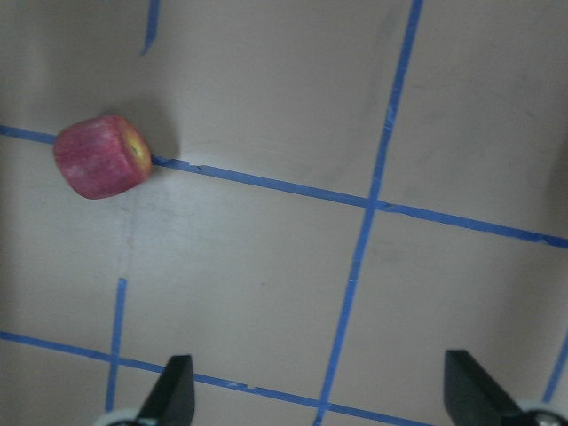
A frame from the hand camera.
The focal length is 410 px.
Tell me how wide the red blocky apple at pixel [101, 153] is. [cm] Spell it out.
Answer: eight centimetres
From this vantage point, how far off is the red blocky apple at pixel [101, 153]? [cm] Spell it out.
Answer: thirty-six centimetres
